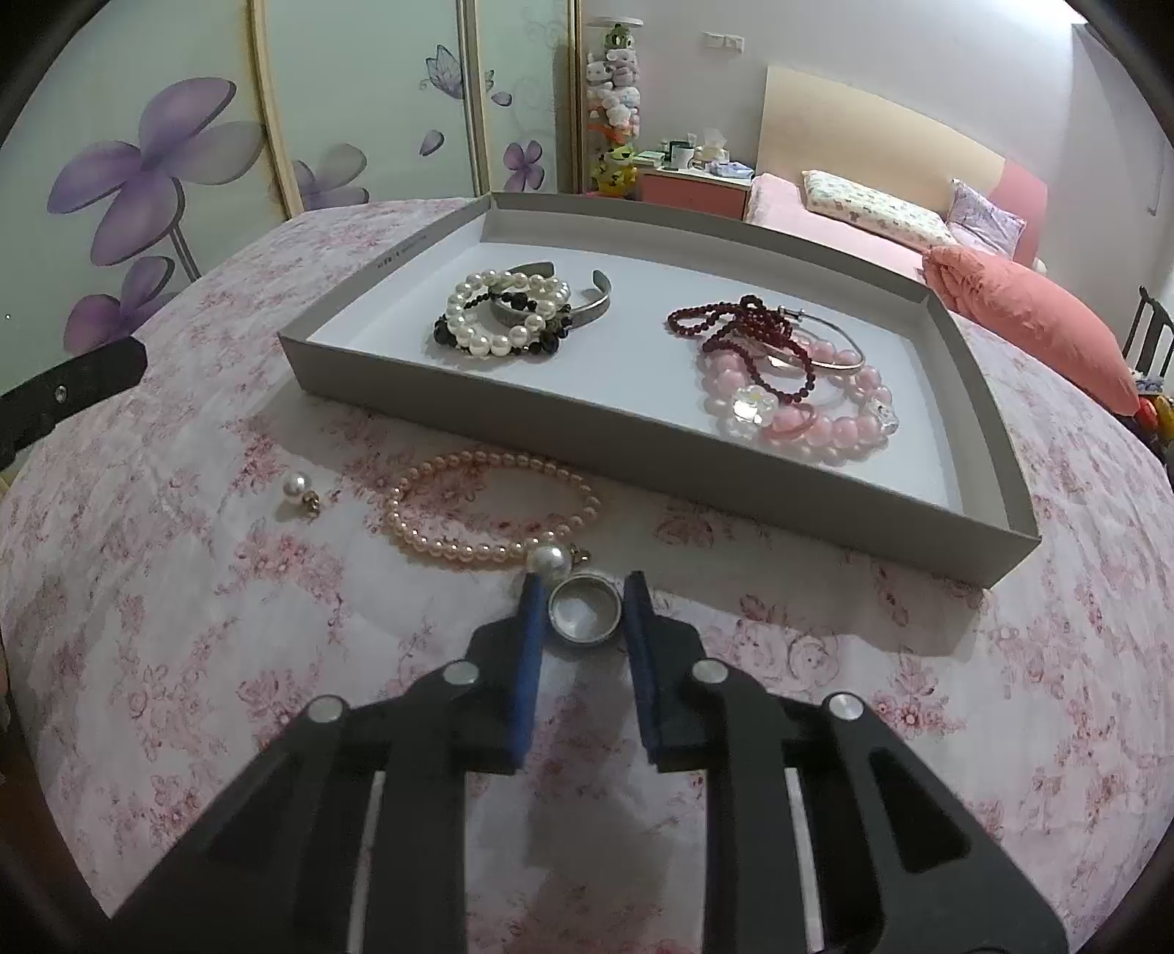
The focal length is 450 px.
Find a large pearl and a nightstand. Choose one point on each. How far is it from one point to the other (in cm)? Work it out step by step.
Large pearl: at (552, 561), depth ≈ 12.8 cm
Nightstand: at (695, 190), depth ≈ 152.9 cm
Gap across the image ≈ 128.4 cm
Depth gap = 152.9 − 12.8 = 140.1 cm
Straight-line distance = √(gap across the image² + depth gap²) = √(128.4² + 140.1²) = 190.0 cm
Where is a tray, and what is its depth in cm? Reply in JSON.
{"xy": [601, 379], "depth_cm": 18.8}
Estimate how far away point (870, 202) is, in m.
1.21
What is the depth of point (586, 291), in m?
0.24
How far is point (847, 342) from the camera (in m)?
0.21
